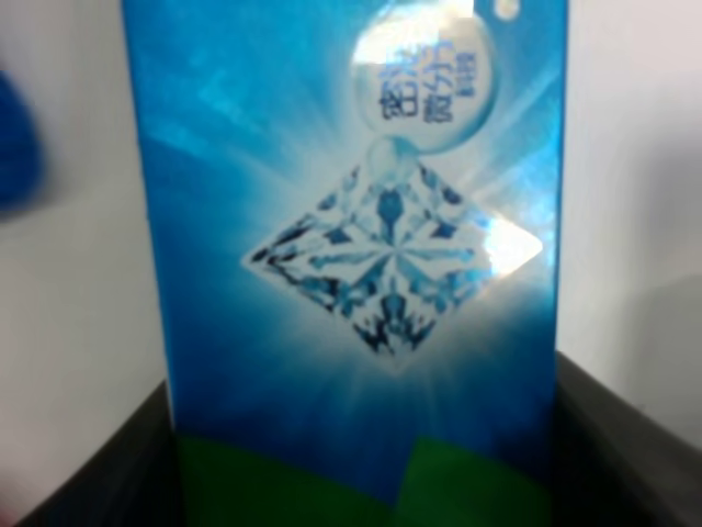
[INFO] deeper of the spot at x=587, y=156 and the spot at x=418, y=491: The spot at x=587, y=156
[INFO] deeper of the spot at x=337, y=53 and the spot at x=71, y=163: The spot at x=71, y=163
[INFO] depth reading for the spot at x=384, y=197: 8.8 cm
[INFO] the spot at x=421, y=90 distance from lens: 8.5 cm
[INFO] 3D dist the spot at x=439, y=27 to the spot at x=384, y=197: 2.2 cm
